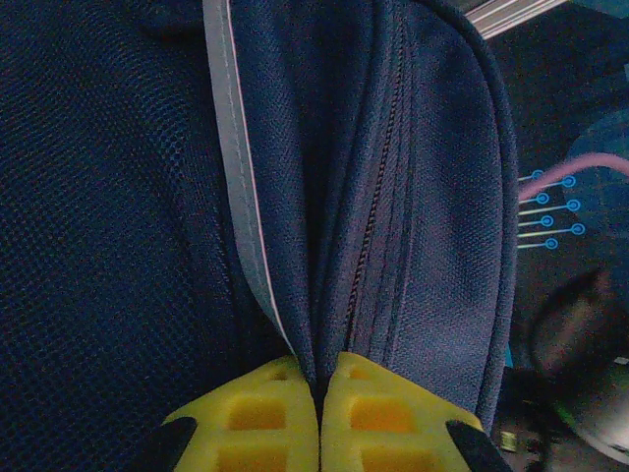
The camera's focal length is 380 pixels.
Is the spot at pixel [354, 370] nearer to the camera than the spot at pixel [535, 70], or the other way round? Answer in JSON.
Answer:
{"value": "spot at pixel [354, 370]"}
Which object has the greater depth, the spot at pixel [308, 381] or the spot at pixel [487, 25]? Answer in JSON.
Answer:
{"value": "spot at pixel [487, 25]"}
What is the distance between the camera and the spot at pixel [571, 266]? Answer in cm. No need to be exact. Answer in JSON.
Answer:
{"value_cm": 59}
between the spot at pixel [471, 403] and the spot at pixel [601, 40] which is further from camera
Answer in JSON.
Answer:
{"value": "spot at pixel [601, 40]"}
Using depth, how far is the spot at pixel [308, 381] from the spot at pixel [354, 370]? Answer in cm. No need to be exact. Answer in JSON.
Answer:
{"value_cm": 1}
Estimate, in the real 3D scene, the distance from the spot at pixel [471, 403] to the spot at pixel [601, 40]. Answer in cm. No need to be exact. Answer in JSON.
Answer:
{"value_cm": 61}
